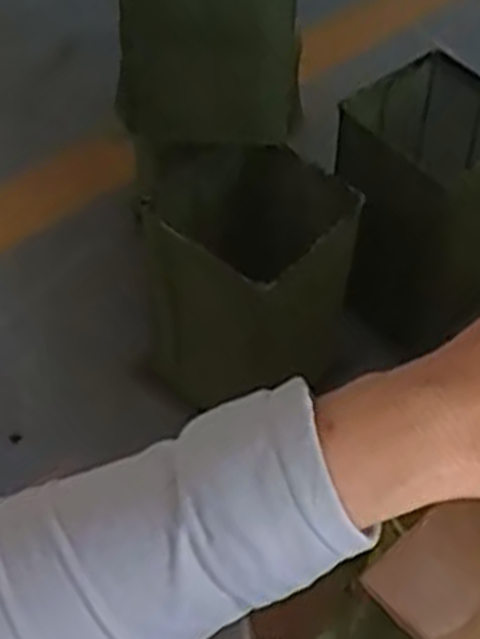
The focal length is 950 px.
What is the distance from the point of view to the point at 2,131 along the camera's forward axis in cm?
129.9

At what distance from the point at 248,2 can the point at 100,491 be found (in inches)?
21.13

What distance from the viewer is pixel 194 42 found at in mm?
770

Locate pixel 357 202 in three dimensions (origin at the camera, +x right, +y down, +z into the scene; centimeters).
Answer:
(10.1, -10.0, 80.6)

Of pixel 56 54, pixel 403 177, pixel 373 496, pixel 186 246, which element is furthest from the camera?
pixel 56 54

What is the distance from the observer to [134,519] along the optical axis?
0.921 ft

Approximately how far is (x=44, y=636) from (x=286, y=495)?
0.084m

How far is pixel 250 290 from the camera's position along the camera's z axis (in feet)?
2.500

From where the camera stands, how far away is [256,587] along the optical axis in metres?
0.281

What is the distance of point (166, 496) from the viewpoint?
28.1 cm

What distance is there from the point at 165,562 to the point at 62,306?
2.785 ft

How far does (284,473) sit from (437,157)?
30.65 inches

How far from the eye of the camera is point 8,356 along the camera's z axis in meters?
1.093

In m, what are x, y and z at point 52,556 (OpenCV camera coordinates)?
(-0.054, 0.069, 0.286)

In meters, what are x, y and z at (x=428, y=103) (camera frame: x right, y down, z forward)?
(0.194, -0.222, 0.963)

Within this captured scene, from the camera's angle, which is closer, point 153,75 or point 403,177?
point 153,75

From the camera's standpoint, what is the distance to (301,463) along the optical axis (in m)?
0.265

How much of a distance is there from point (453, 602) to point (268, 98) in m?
0.461

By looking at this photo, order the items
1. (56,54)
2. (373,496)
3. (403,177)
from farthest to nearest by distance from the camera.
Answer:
(56,54), (403,177), (373,496)

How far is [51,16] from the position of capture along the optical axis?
1.230 metres

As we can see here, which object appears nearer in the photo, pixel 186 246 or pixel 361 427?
pixel 361 427

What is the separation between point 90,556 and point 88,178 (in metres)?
0.895

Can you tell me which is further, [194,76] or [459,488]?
[194,76]
